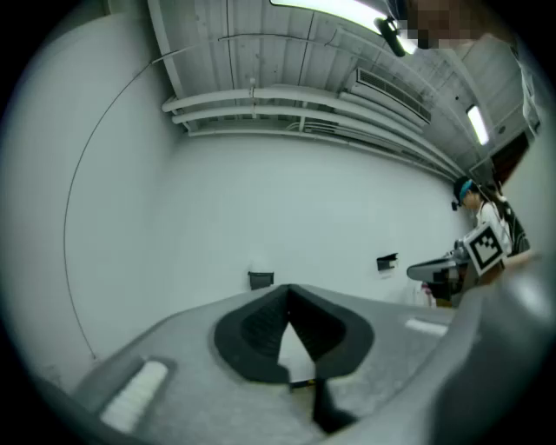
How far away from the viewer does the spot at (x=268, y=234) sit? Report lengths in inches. 47.2 inches.
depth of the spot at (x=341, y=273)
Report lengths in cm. 113.1 centimeters.
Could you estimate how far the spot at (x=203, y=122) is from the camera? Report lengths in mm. 1687 millimeters.
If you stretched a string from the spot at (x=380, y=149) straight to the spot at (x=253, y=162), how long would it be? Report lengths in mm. 2125 millimeters.
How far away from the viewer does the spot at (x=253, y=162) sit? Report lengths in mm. 1477 millimeters.
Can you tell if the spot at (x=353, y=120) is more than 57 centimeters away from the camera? Yes.
